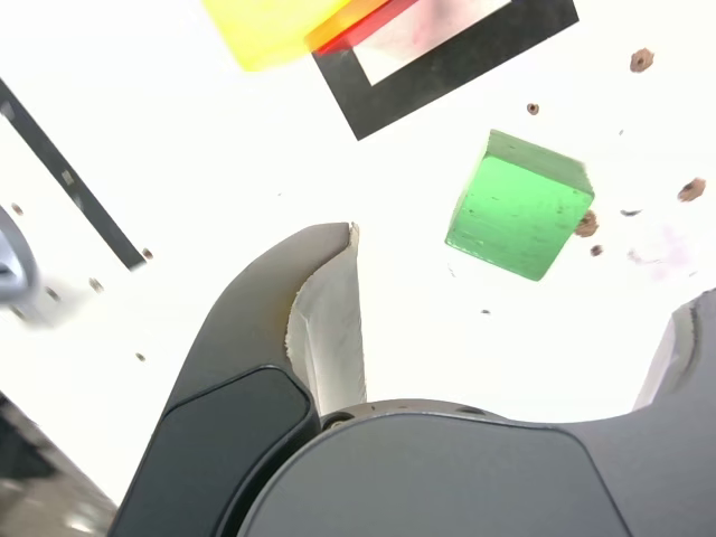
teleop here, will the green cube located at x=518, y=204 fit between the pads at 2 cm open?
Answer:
No.
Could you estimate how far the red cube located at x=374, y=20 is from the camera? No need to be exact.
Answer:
15 cm.
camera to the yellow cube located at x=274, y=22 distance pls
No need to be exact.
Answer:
11 cm.
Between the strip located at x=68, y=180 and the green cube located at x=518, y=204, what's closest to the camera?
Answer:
The green cube.
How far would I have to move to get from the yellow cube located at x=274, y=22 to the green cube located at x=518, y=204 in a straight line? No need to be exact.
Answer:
10 cm.
